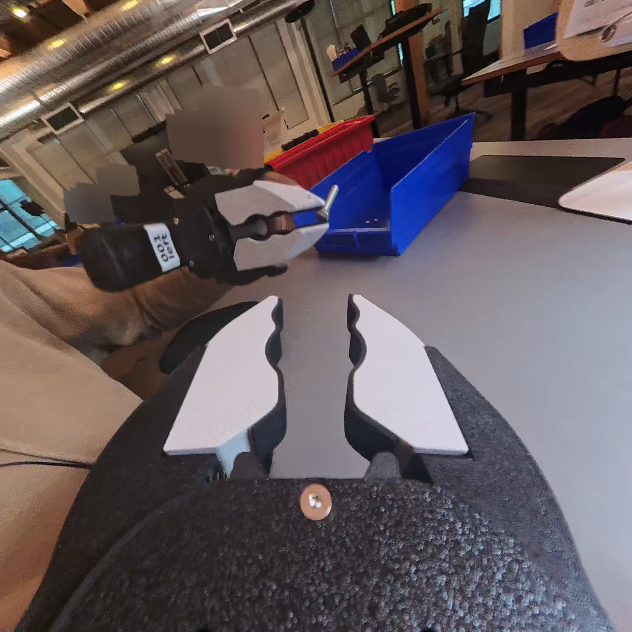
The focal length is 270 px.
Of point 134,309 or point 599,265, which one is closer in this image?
point 599,265

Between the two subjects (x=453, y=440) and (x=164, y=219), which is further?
(x=164, y=219)

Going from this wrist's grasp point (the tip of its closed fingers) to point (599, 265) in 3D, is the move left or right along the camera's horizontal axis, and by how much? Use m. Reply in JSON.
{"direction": "right", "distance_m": 0.269}

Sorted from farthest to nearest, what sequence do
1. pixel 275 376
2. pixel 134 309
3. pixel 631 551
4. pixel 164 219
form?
pixel 164 219
pixel 134 309
pixel 631 551
pixel 275 376

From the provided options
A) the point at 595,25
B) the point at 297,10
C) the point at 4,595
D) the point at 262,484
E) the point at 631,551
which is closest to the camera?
the point at 262,484

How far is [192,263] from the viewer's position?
0.838ft

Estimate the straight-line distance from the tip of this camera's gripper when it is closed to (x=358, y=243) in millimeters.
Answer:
301

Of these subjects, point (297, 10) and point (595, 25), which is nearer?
point (595, 25)

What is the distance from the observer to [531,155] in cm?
47.7

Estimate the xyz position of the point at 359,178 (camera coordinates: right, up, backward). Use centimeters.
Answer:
(9.5, 30.0, -58.1)

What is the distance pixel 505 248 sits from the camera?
323 millimetres

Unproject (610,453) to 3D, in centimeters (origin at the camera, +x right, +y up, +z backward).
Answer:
(17.2, -8.0, -15.5)

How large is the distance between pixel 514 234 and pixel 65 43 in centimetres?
594.9

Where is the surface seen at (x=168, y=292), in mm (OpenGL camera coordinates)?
(-212, 34, -380)

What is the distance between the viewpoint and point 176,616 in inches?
1.48

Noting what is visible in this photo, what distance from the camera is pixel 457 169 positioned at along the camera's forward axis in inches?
17.94

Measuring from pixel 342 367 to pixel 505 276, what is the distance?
202 millimetres

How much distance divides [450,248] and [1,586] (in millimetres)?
495

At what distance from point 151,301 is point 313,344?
0.252 m

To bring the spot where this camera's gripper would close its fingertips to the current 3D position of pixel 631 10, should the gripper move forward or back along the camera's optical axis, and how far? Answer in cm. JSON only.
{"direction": "forward", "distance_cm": 8.7}

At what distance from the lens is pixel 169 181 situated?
391.2 centimetres

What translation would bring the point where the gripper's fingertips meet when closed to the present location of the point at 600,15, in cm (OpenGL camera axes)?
(26.9, 27.5, -10.5)

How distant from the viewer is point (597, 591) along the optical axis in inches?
4.84

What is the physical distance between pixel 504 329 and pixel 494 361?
0.039 m

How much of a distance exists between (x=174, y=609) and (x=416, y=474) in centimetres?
5.0

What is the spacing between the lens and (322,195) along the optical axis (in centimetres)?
52.9

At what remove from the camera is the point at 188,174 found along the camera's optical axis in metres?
2.647
